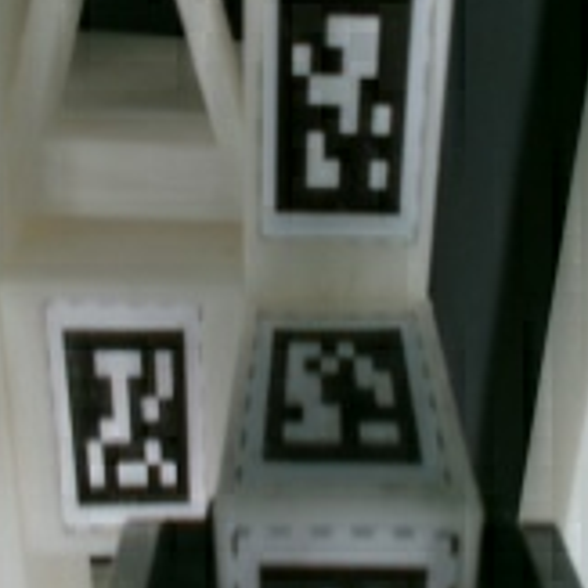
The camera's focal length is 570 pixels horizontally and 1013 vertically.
Prompt: how far pixel <73, 510> from pixel <45, 84>
[millimetres] Format: JSON
Response: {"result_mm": 41}

Prompt: does pixel <312, 66> sit further than 170 mm away from the lens
Format: JSON
Response: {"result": false}

Prompt: Give me the depth of pixel <45, 84>. [millimetres] Format: JSON
Response: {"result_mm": 89}

Prompt: Tell me if pixel <5, 503> is beyond 200 mm from the camera. Format: JSON
Response: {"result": false}

Prompt: Length of the straight line joining pixel <312, 66> and pixel <27, 485>, in millimetres? Format: JSON
Response: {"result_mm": 63}

Prompt: Please report the distance between the lens and pixel <27, 485>. [millimetres] Format: JSON
Response: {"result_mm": 99}

